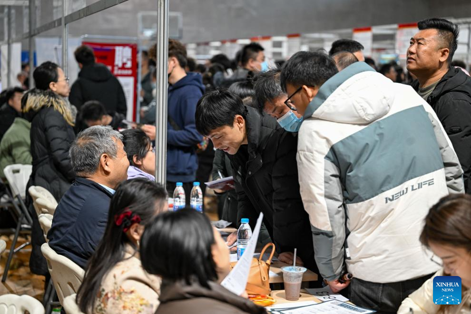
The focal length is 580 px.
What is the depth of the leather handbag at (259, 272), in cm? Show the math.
Edges: (268, 243), (262, 295)
Actual size ≈ 20.7 cm
Size in the image = √((268 − 262)² + (295 − 243)²) = 52 px
Distance from the camera = focal length × actual size / size in the image = 580 × 20.7 / 52 = 230.9 cm
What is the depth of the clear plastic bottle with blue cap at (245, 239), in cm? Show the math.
Edges: (246, 218), (238, 259)
Actual size ≈ 20.5 cm
Size in the image = √((246 − 238)² + (259 − 218)²) = 42 px
Distance from the camera = focal length × actual size / size in the image = 580 × 20.5 / 42 = 283.1 cm
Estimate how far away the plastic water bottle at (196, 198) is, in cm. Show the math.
Edges: (196, 181), (196, 210)
Actual size ≈ 20.5 cm
Size in the image = 210 − 181 = 29 px
Distance from the camera = focal length × actual size / size in the image = 580 × 20.5 / 29 = 410.0 cm
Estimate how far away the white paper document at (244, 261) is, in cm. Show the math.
Edges: (262, 213), (222, 285)
Actual size ≈ 25.0 cm
Size in the image = √((262 − 222)² + (285 − 213)²) = 82 px
Distance from the camera = focal length × actual size / size in the image = 580 × 25.0 / 82 = 176.8 cm
